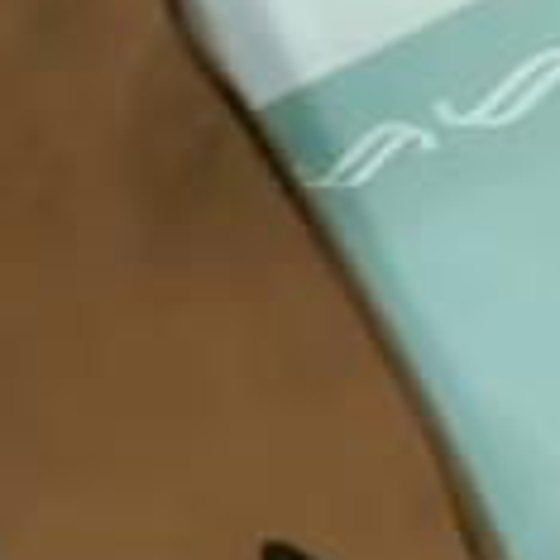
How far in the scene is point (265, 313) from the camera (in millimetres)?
266

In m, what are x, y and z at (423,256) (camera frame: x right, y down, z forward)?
(0.031, -0.005, 0.248)

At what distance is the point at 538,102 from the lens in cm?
22.9

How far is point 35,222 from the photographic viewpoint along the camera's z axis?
0.285 metres

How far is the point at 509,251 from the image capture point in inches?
9.41

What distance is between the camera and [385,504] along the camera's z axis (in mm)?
265

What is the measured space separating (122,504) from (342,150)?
116 mm

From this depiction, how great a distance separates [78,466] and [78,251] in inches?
2.44

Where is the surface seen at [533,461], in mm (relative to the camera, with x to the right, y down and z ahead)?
(55, 40, 248)

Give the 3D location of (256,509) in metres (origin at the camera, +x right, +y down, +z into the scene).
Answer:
(-0.006, 0.059, 0.279)

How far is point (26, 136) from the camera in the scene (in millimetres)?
279

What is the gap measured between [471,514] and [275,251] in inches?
2.97

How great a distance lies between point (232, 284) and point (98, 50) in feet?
0.214

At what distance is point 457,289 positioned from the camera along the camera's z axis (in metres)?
0.246

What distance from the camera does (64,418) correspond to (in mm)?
297

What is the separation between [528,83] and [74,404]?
142 millimetres

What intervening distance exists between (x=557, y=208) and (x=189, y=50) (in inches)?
3.54

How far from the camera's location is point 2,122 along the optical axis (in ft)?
0.922
